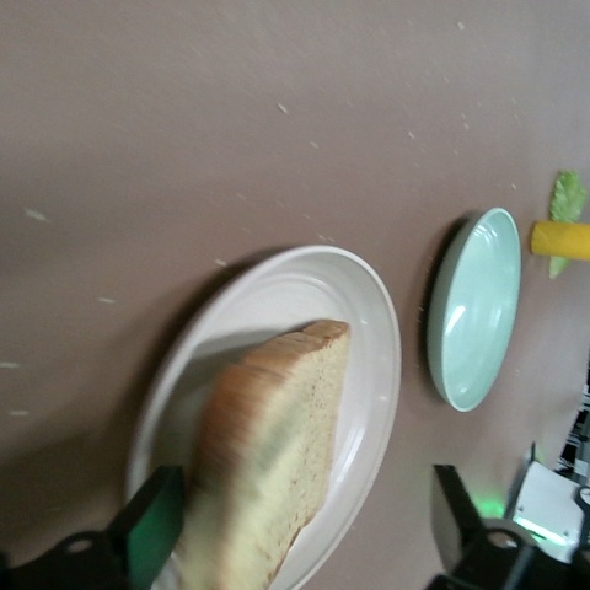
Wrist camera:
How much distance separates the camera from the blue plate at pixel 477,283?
47.7 centimeters.

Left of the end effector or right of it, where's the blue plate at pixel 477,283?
Right.

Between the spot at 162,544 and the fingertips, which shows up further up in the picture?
The fingertips.

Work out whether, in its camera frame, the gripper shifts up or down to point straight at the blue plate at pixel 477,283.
Up.

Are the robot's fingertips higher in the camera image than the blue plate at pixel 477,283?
No.

